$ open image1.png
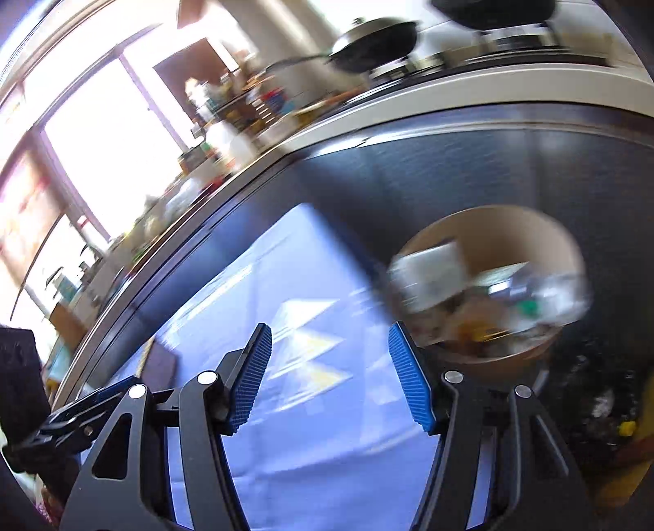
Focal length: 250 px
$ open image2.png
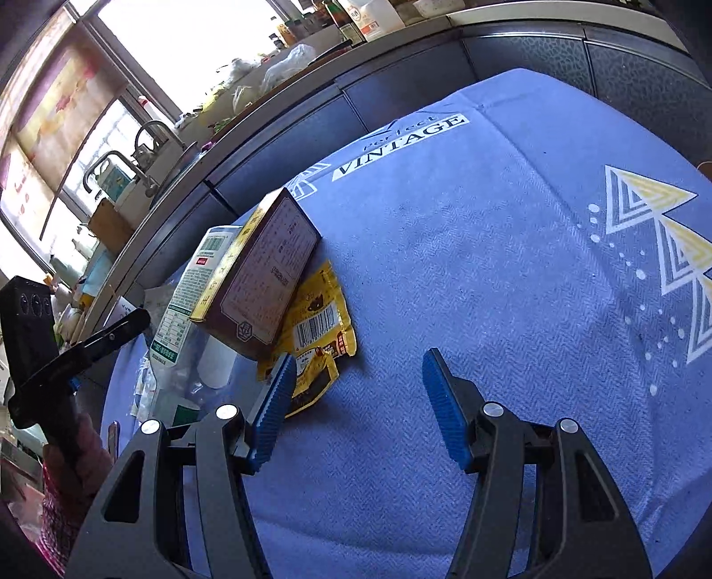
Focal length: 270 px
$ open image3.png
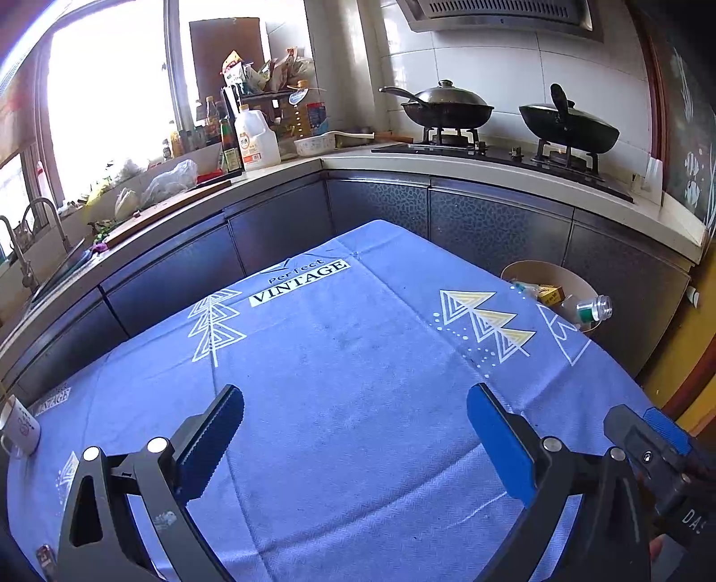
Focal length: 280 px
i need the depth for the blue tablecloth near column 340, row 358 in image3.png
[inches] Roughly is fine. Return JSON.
{"estimate_in": 12}
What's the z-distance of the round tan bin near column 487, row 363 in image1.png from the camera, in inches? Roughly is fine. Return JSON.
{"estimate_in": 6}
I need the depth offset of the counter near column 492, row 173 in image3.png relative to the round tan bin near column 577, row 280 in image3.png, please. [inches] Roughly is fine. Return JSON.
{"estimate_in": 4}
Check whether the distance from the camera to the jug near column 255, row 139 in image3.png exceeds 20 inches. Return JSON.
{"estimate": true}
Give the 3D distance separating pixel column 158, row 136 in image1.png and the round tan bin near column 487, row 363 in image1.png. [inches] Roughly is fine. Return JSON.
{"estimate_in": 62}
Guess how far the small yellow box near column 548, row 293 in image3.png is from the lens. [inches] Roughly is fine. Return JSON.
{"estimate_in": 15}
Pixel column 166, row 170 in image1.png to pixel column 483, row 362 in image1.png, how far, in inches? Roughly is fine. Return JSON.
{"estimate_in": 58}
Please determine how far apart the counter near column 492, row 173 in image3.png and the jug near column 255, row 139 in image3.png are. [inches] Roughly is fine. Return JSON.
{"estimate_in": 30}
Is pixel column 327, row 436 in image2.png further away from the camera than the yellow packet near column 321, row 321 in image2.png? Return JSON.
{"estimate": false}
